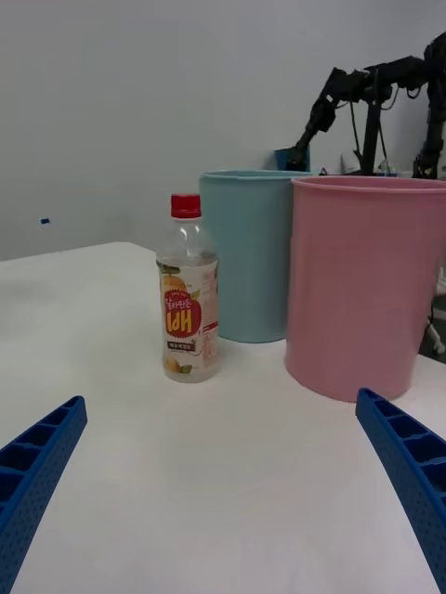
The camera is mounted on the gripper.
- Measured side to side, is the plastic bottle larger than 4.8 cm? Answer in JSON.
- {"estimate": true}
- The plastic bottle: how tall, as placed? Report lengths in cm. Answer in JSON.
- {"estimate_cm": 20.1}
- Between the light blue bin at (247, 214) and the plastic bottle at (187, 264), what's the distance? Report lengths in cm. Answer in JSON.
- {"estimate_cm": 11.9}
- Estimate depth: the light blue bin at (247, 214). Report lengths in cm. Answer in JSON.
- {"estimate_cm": 44.1}
